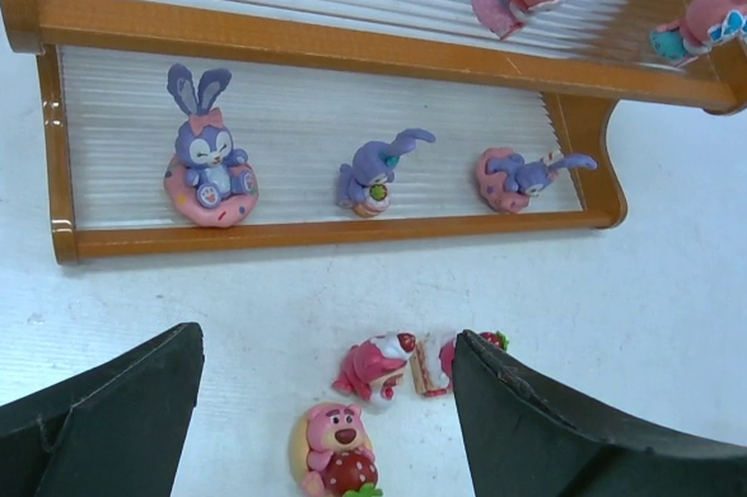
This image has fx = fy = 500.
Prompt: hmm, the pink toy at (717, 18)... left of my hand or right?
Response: Pretty sure it's right.

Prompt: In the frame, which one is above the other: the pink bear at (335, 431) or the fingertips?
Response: In the frame, the fingertips are above the pink bear at (335, 431).

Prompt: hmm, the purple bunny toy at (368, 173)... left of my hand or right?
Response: Pretty sure it's right.

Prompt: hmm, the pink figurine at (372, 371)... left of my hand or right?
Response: Pretty sure it's right.

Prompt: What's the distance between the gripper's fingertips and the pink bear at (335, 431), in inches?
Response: Distance is 6.6 in.

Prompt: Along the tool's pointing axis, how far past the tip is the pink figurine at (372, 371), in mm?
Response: 74 mm ahead.

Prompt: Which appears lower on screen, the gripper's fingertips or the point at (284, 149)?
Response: The gripper's fingertips are lower in the frame.

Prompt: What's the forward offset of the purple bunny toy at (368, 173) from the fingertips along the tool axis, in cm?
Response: Roughly 20.4 cm.

